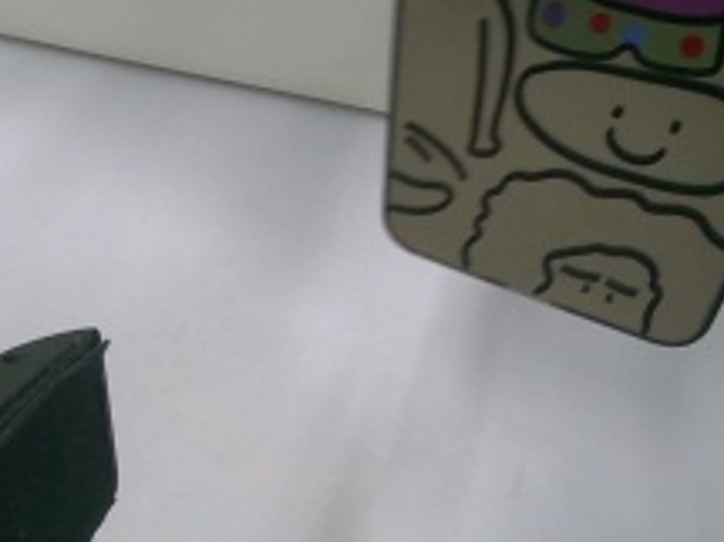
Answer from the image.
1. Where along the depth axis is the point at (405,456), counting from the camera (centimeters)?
20.0 cm
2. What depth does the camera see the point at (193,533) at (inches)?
7.2 in
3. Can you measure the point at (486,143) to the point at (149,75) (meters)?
0.203 m
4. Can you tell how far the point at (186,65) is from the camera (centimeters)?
30.3 cm
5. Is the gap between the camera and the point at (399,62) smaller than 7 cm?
Nope
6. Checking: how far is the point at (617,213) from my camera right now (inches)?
5.8 in
